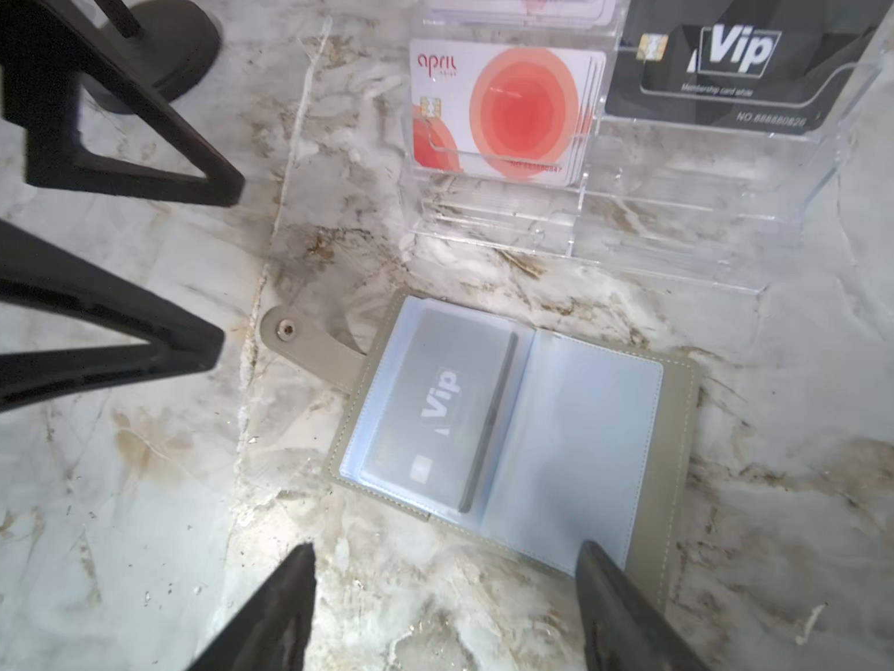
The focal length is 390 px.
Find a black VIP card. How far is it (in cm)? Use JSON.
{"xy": [724, 63], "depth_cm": 16.3}
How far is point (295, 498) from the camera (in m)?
0.194
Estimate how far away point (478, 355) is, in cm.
19.8
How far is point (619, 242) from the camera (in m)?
0.219
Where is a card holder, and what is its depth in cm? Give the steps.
Position in the image: (517, 431)
Edges: (357, 381), (682, 487)
Size in pixels = sqrt((682 - 357)^2 + (487 - 381)^2) = 342 px
Actual size ≈ 15.7 cm
Depth = focal length * actual size / size in pixels = 390 * 15.7 / 342 = 17.9 cm
